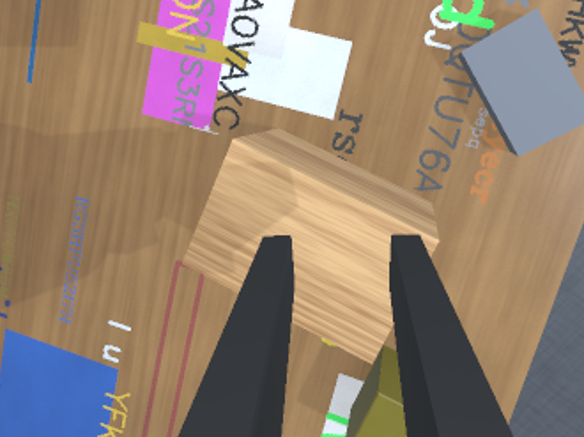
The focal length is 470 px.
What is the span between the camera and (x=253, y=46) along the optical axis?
0.705 ft

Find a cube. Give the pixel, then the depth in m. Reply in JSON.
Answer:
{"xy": [379, 430], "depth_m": 0.203}

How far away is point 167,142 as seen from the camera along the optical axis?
0.238 m

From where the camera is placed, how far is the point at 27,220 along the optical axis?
0.888 ft

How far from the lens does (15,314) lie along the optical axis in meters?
0.289

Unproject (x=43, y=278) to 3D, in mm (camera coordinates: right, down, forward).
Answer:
(-139, 32, 278)

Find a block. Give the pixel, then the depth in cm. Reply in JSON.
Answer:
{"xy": [321, 227], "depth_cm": 16.6}

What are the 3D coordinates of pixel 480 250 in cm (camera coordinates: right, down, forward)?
(8.7, 1.4, 21.3)

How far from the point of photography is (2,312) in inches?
11.45

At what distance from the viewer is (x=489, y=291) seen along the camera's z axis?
216 mm

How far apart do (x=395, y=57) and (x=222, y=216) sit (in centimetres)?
10.4

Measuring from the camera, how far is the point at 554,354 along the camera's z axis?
21.7cm

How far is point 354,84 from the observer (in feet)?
0.682
